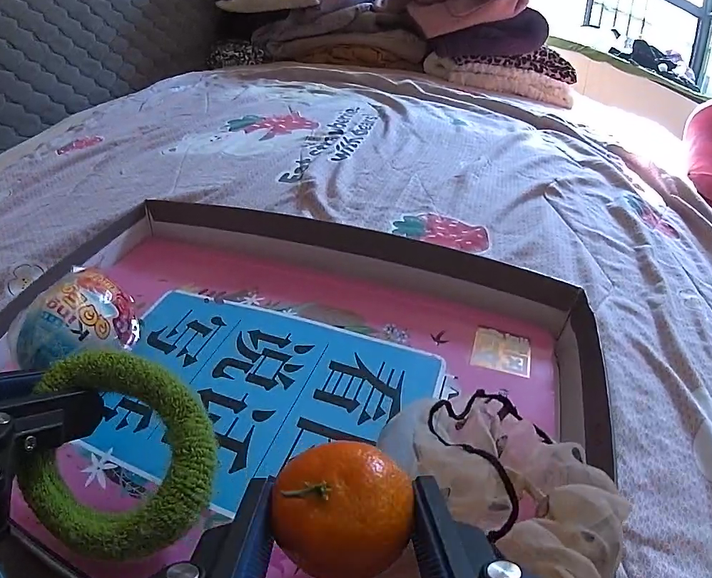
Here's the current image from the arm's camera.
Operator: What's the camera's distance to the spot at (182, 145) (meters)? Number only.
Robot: 0.452
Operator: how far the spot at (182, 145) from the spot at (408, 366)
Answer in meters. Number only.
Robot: 0.387
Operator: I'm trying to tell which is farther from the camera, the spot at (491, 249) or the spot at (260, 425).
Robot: spot at (491, 249)
